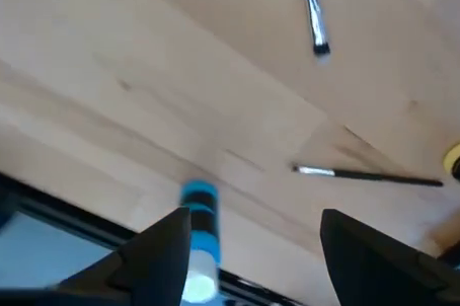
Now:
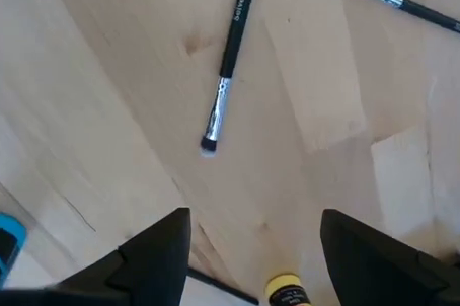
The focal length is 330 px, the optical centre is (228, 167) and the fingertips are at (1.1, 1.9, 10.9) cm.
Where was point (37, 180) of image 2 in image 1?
[207, 147]
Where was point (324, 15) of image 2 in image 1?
out of view
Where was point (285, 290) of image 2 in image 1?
out of view
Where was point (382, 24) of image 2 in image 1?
out of view
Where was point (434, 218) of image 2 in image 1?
out of view
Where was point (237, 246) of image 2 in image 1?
[392, 134]
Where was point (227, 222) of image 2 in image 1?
[371, 114]
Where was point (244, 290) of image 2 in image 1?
[420, 175]
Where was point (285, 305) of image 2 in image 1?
out of view
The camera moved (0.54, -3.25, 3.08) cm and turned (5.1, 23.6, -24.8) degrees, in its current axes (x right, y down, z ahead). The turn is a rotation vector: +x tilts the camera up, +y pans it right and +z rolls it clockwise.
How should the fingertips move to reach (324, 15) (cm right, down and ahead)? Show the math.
Match in image 1: out of view, so can't triangulate
Depth by eye ≈ 19.2 cm
Right of the camera = (x − centre x) × depth ÷ focal length = (324 − 228) × 19.2 ÷ 330 = 5.6 cm
Down from the camera = (y − centre y) × depth ÷ focal length = (15 − 167) × 19.2 ÷ 330 = -8.8 cm
From the fingertips = (right, down, depth) − fingertips = (5.6, -8.8, 19.2) − (1.1, 1.9, 10.9) = (4.5, -10.7, 8.3) cm
Between the fingers? no
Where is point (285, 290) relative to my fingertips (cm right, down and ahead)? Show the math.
Match in image 1: out of view, so can't triangulate
Depth by eye ≈ 28.2 cm
Right of the camera = (x − centre x) × depth ÷ focal length = (285 − 228) × 28.2 ÷ 330 = 4.9 cm
Down from the camera = (y − centre y) × depth ÷ focal length = (290 − 167) × 28.2 ÷ 330 = 10.5 cm
From the fingertips = (right, down, depth) − fingertips = (4.9, 10.5, 28.2) − (1.1, 1.9, 10.9) = (3.8, 8.6, 17.3) cm
Between the fingers? no
